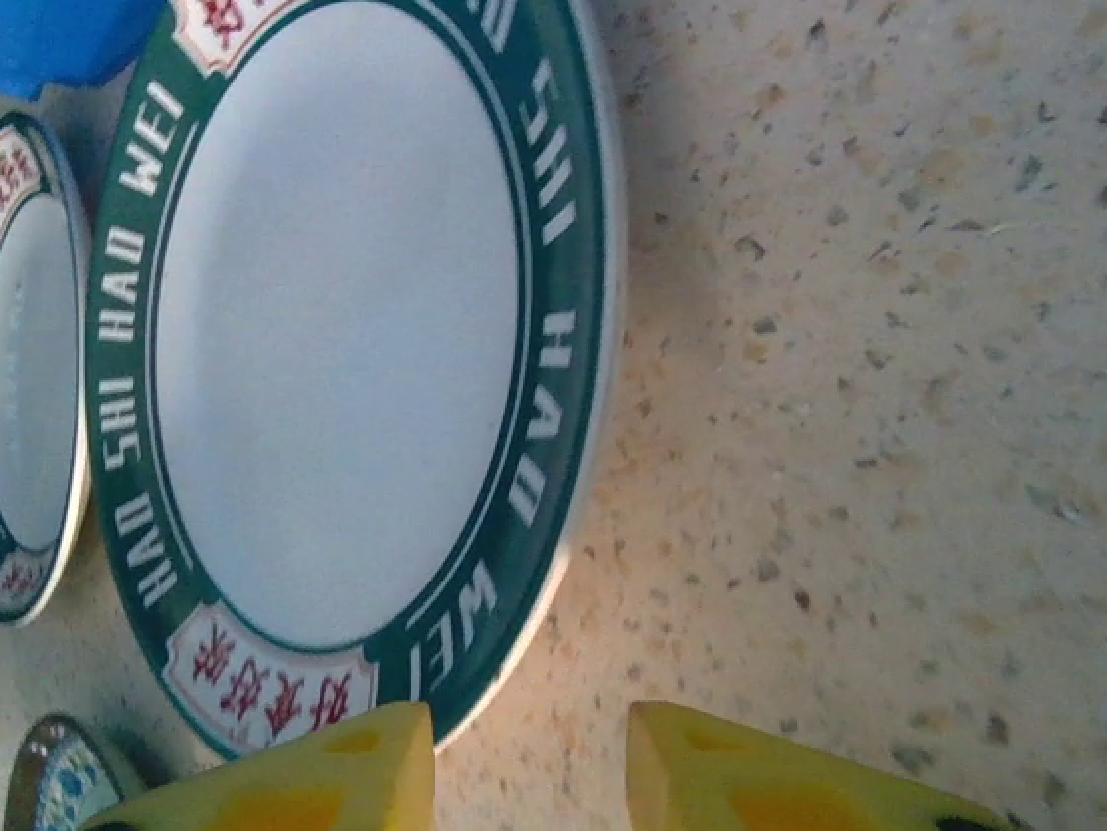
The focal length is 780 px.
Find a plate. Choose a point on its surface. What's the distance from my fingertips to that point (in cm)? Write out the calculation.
Where the fingertips would meet: pixel (529, 742), depth ≈ 9.3 cm
Plate: pixel (12, 420), depth ≈ 31.1 cm
Ahead = object depth − fingertip depth = 31.1 − 9.3 = 21.8 cm
Right of the fingertips ≈ -20.5 cm
Down from the fingertips ≈ -4.8 cm
Straight-line distance = √(ahead² + right² + down²) = √(21.8² + (-20.5)² + (-4.8)²) = 30.3 cm
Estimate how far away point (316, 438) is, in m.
0.16
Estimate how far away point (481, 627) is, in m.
0.11
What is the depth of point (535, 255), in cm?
11.5
